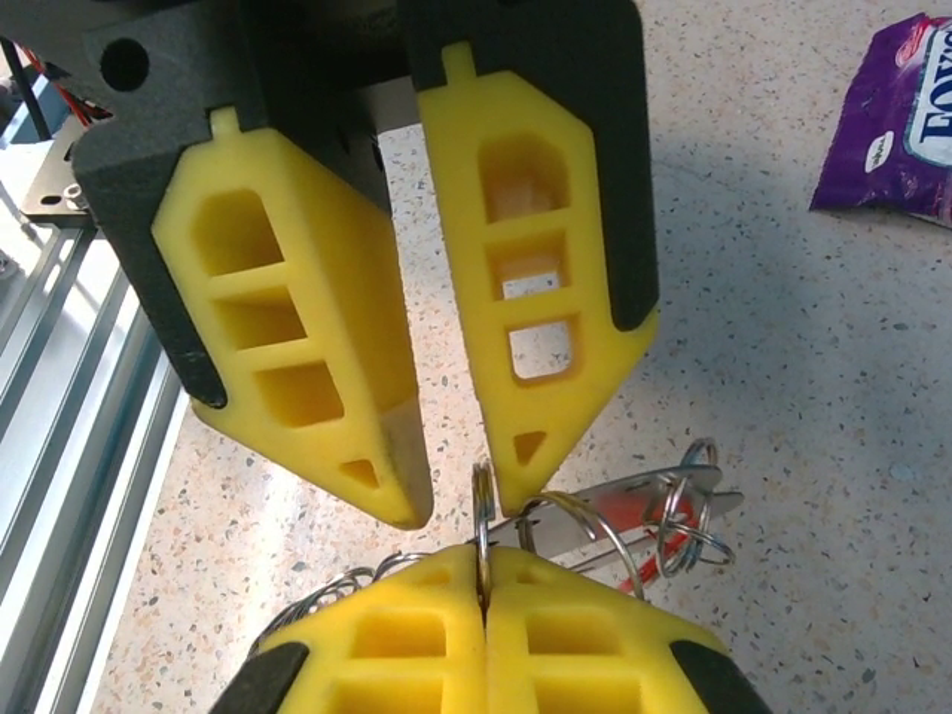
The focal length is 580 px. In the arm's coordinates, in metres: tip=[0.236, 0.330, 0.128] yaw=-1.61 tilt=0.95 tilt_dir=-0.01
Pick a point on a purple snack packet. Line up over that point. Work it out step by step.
Purple snack packet: at (890, 152)
Spot straight below the gripper: (501, 630)
Offset right in the image: about 0.178 m
Offset up in the image: about 0.191 m
Image right, in the arm's axes = (cos(yaw), sin(yaw)) = (cos(-1.61), sin(-1.61)) = (-0.039, -0.999)
Image up, in the arm's axes = (-sin(yaw), cos(yaw)) = (0.999, -0.039)
Move = offset right * image right + offset up * image up = 0.178 * (-0.039, -0.999) + 0.191 * (0.999, -0.039) = (0.184, -0.185) m
New position = tip + move = (0.236, 0.330) + (0.184, -0.185) = (0.420, 0.145) m
Length of the move = sqrt(0.184^2 + (-0.185)^2) = 0.261 m
Already lined up (within 0.02 m)? 0.261 >= 0.02, so no
